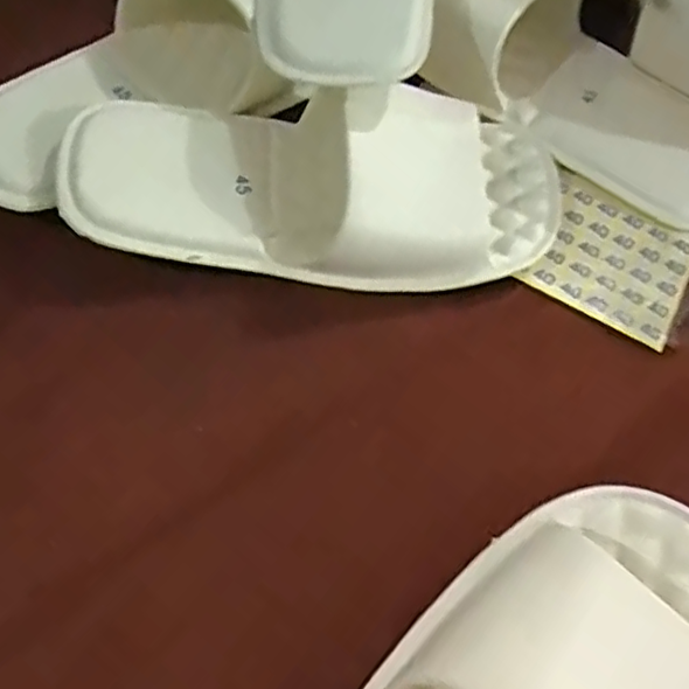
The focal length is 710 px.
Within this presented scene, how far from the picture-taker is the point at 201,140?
12.89 inches

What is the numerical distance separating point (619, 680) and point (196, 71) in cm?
32.7

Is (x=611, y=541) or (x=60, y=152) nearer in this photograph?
(x=611, y=541)

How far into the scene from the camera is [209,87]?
36.0 centimetres

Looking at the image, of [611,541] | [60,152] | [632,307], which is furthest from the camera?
[632,307]

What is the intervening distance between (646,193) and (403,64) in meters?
0.157

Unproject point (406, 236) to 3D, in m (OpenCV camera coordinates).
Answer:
(0.028, -0.048, 0.314)

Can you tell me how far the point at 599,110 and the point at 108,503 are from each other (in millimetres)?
316

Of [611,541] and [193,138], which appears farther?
[193,138]

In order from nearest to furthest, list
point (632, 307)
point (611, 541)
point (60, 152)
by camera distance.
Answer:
point (611, 541)
point (60, 152)
point (632, 307)

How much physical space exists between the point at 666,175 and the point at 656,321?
8.9 cm

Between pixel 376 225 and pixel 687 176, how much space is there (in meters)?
0.187

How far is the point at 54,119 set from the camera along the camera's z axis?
0.327m

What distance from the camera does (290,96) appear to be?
1.197ft

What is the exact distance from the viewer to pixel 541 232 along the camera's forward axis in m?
0.348

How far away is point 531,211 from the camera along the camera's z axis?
0.352 metres

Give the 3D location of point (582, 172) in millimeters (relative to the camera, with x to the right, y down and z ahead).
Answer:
(125, -91, 376)

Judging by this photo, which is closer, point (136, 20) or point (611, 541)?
point (611, 541)

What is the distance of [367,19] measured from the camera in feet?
1.037

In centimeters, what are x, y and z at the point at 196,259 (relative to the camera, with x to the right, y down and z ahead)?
(-6.4, -3.7, 30.9)

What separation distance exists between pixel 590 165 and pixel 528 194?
48 millimetres

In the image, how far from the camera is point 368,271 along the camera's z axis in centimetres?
31.9

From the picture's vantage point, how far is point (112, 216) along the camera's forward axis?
298mm
